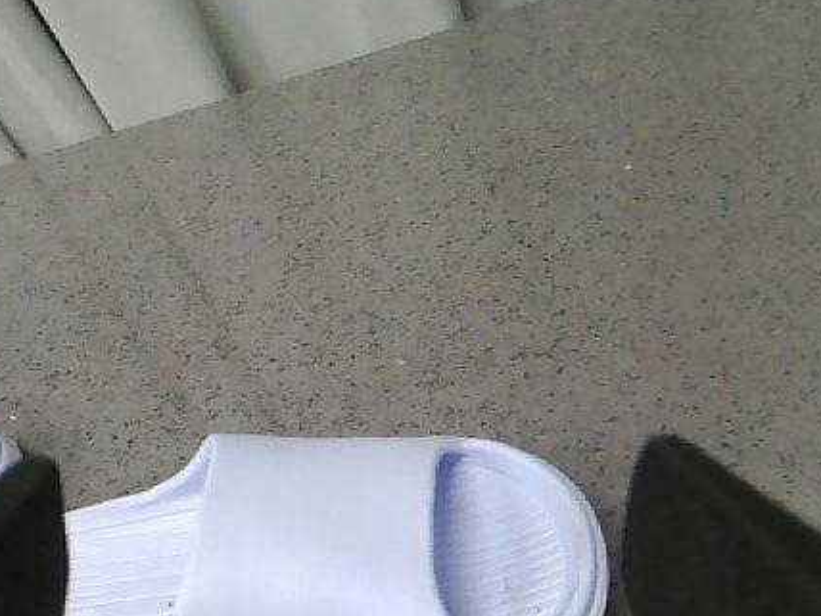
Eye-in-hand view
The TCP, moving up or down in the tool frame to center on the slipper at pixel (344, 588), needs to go 12 centimetres down.
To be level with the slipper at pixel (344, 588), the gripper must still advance 13 centimetres.
